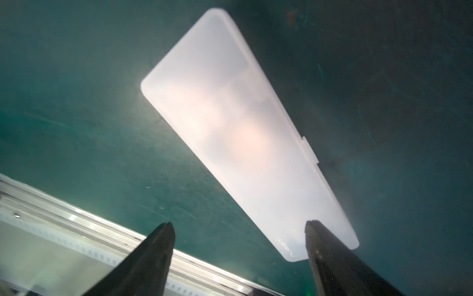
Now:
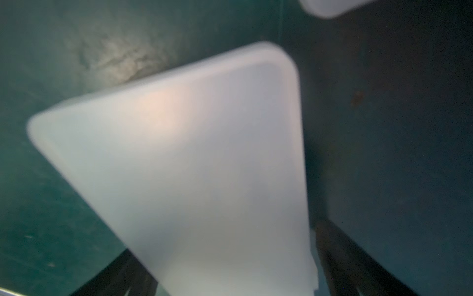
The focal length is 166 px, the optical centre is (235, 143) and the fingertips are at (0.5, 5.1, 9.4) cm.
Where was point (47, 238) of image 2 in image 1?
[156, 186]
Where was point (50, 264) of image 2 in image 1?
[161, 207]
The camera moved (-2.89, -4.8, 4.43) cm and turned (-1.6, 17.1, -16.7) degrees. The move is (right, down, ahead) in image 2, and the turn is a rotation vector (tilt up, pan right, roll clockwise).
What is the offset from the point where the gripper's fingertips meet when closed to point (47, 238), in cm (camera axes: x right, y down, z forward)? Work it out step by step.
In image 1: (156, 186)
Lens distortion: small
Corrected for the turn = (156, 186) rotated by (1.6, -17.1, 16.7) degrees = (72, 152)
Disparity in y = 152 − 238 = -86 px
Pixels from centre = 152 − 143 = 9 px
Depth = (focal length × move down − pixels from centre × move ahead) ÷ disparity = (166 × (-4.8) − 9 × 4.43) ÷ (-86) = (-796.8 − 39.87) ÷ (-86) = -836.67 ÷ (-86) = 9.7 cm
Right of the camera ≈ -11.0 cm
Down from the camera ≈ 5.3 cm
From the fingertips = (right, down, depth) − fingertips = (-11.0, 5.3, 9.7) − (0.5, 5.1, 9.4) = (-11.5, 0.2, 0.3) cm
Would the fingertips close on that exact spot? no
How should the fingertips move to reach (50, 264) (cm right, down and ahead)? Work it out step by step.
In image 1: (161, 207)
Lens distortion: small
Corrected for the turn = (161, 207) rotated by (1.6, -17.1, 16.7) degrees = (72, 178)
Disparity in y = 178 − 264 = -86 px
Pixels from centre = 178 − 143 = 35 px
Depth = (focal length × move down − pixels from centre × move ahead) ÷ disparity = (166 × (-4.8) − 35 × 4.43) ÷ (-86) = (-796.8 − 155.05) ÷ (-86) = -951.85 ÷ (-86) = 11.1 cm
Right of the camera ≈ -12.4 cm
Down from the camera ≈ 7.6 cm
From the fingertips = (right, down, depth) − fingertips = (-12.4, 7.6, 11.1) − (0.5, 5.1, 9.4) = (-12.9, 2.5, 1.7) cm
Would the fingertips close on that exact spot? no
